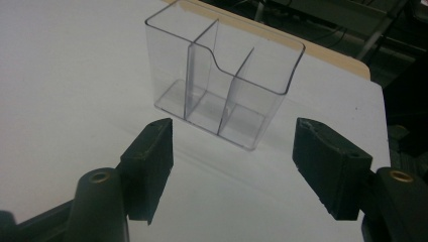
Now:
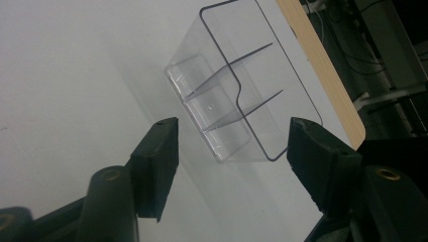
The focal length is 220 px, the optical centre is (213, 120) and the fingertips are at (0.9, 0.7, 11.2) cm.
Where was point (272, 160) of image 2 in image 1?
[281, 94]
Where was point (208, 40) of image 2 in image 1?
[173, 46]
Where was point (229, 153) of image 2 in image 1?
[253, 138]
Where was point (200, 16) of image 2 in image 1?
[147, 25]
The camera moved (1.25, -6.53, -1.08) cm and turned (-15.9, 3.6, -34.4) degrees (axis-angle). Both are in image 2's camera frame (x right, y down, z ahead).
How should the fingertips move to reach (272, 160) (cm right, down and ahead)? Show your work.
In image 1: (281, 94)
Lens distortion: small
Corrected for the turn = (281, 94) rotated by (15.9, -3.6, 34.4) degrees = (290, 75)
Shift in y = 75 - 160 = -85 px
Pixels from centre = 75 - 120 = -45 px
Depth = (focal length * move down - pixels from centre * move ahead) / shift = (220 * (-6.53) - (-45) * (-1.08)) / (-85) = (-1436.6 - 48.6) / (-85) = -1485.2 / (-85) = 17.5 cm
Right of the camera = (x - centre x) * depth / focal length = (272 - 213) * 17.5 / 220 = 4.7 cm
Down from the camera = (y - centre y) * depth / focal length = (160 - 120) * 17.5 / 220 = 3.2 cm
Offset = (right, down, depth) - fingertips = (4.7, 3.2, 17.5) - (0.9, 0.7, 11.2) = (3.8, 2.5, 6.3) cm
Would the fingertips close on that exact spot? no
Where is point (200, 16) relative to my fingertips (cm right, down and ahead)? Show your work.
In image 1: (147, 25)
Lens distortion: small
Corrected for the turn = (147, 25) rotated by (15.9, -3.6, 34.4) degrees = (218, -91)
Shift in y = -91 - 16 = -107 px
Pixels from centre = -91 - 120 = -211 px
Depth = (focal length * move down - pixels from centre * move ahead) / shift = (220 * (-6.53) - (-211) * (-1.08)) / (-107) = (-1436.6 - 227.88) / (-107) = -1664.48 / (-107) = 15.6 cm
Right of the camera = (x - centre x) * depth / focal length = (200 - 213) * 15.6 / 220 = -0.9 cm
Down from the camera = (y - centre y) * depth / focal length = (16 - 120) * 15.6 / 220 = -7.4 cm
Offset = (right, down, depth) - fingertips = (-0.9, -7.4, 15.6) - (0.9, 0.7, 11.2) = (-1.8, -8.1, 4.4) cm
Would the fingertips close on that exact spot? no
